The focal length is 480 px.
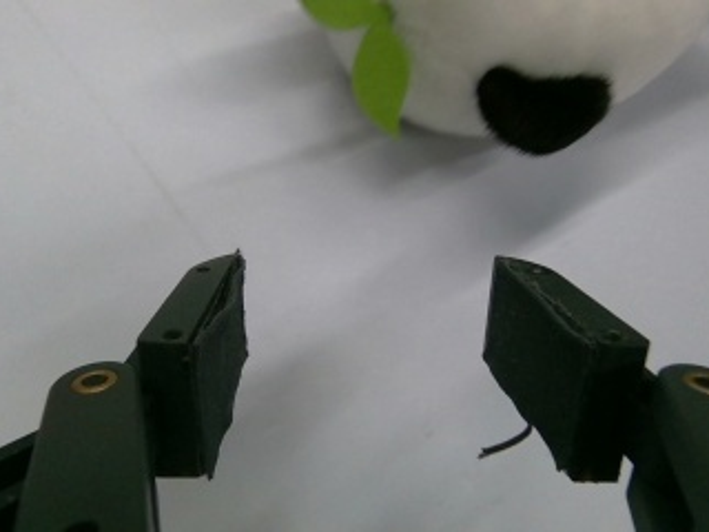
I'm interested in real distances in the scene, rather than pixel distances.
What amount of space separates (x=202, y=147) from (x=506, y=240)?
0.369 ft

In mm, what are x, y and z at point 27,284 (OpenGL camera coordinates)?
(-93, -5, -131)

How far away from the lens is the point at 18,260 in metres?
0.134

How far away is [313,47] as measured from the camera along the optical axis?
0.209 m

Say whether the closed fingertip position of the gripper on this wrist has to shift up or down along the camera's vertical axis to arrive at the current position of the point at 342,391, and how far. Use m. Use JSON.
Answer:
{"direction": "down", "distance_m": 0.027}

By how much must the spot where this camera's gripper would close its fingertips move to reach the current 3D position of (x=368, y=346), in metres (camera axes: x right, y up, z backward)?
(0.001, -0.016, -0.028)

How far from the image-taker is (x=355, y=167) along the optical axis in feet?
0.580

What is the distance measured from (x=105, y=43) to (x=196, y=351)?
176 millimetres

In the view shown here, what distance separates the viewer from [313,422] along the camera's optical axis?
0.127 metres

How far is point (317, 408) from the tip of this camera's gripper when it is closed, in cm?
3.7

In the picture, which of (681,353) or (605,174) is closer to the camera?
(681,353)

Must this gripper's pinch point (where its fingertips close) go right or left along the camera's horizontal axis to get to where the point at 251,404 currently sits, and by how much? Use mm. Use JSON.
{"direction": "left", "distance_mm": 30}

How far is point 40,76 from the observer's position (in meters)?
0.172

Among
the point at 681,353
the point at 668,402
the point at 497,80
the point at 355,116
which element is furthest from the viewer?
the point at 355,116

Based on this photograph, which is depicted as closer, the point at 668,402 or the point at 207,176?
the point at 668,402

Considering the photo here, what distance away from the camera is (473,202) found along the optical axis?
0.179 meters

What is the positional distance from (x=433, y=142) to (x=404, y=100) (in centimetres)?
4.1

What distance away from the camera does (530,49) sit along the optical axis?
0.130 metres

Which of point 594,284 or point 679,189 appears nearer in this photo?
point 594,284

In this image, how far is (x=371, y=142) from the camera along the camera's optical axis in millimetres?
185

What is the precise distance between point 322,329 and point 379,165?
7.1 centimetres

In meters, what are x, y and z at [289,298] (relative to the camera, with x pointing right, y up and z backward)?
(-0.020, -0.010, -0.145)

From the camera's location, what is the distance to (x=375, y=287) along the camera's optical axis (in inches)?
6.00

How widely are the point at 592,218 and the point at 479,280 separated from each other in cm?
5.9

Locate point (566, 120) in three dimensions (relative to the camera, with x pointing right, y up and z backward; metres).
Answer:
(0.059, 0.041, -0.138)

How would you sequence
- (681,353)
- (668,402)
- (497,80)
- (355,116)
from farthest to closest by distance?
(355,116) > (681,353) > (497,80) > (668,402)

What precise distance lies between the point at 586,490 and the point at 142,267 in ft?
0.457
